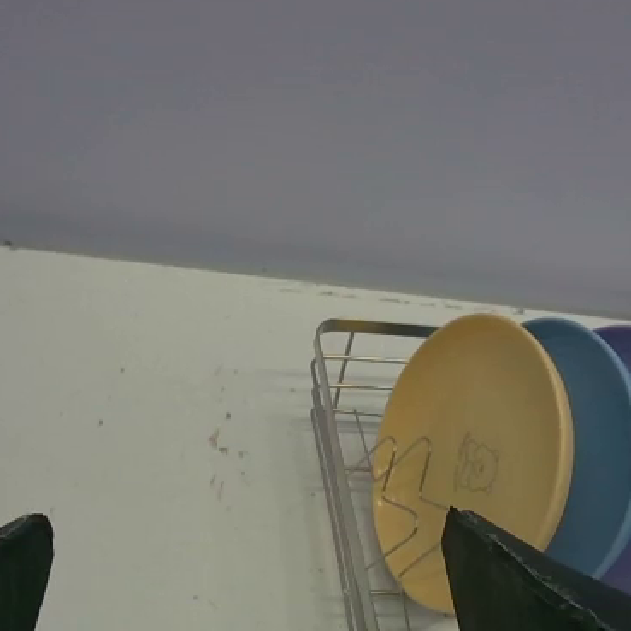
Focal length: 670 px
Which side of the blue plate at (611, 474) would you tap to send it away from the middle of the picture, left or right? left
To put the blue plate at (611, 474) dead centre, is aiming the camera a bit more to the right the correct fix? yes
